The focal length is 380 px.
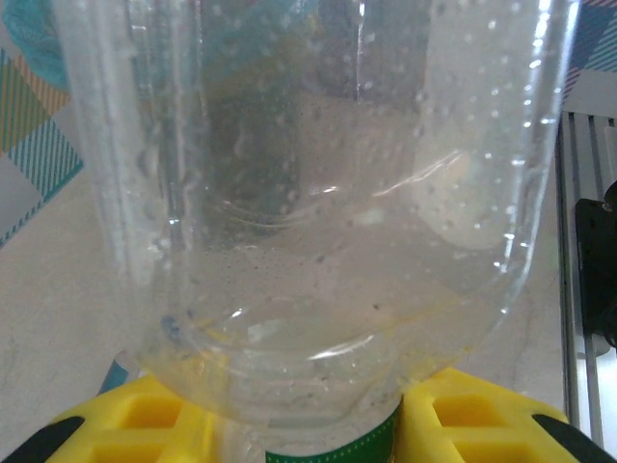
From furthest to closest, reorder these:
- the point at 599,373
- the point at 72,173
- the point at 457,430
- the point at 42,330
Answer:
1. the point at 72,173
2. the point at 42,330
3. the point at 599,373
4. the point at 457,430

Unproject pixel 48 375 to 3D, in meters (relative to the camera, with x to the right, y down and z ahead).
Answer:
(-0.277, 0.155, 0.407)

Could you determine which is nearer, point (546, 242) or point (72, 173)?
point (546, 242)

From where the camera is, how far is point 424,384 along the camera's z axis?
0.07 m

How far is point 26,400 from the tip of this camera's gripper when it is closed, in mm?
440

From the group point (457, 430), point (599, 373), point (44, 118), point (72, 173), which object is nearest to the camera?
point (457, 430)

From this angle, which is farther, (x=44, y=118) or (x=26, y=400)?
(x=44, y=118)

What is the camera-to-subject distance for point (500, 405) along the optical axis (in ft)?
0.21

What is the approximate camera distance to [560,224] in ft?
1.64

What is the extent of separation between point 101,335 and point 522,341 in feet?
1.54

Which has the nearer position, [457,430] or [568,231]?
[457,430]

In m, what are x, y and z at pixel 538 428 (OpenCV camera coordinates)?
(0.037, 0.030, 0.058)

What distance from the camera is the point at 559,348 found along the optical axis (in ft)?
1.31

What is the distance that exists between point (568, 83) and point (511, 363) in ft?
1.60

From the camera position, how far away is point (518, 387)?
37.8cm

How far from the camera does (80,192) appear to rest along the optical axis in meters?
0.58

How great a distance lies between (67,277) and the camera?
48.4cm

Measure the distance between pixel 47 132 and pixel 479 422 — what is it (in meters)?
0.68

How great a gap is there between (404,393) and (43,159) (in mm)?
667

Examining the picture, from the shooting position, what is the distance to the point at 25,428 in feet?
1.23

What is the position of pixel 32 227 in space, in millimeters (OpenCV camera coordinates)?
(-391, -8, 541)

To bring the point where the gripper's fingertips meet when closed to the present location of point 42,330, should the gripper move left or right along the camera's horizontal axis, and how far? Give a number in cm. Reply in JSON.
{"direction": "left", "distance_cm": 30.6}

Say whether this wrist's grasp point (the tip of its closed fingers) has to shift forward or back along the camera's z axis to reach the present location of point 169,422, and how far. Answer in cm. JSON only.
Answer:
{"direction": "back", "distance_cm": 2.5}

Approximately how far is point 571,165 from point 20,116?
0.80 metres

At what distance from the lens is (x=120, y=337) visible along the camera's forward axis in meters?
0.43

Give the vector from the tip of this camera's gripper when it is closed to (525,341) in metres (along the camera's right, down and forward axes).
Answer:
(0.240, 0.083, 0.313)

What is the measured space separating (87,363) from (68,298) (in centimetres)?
9.6
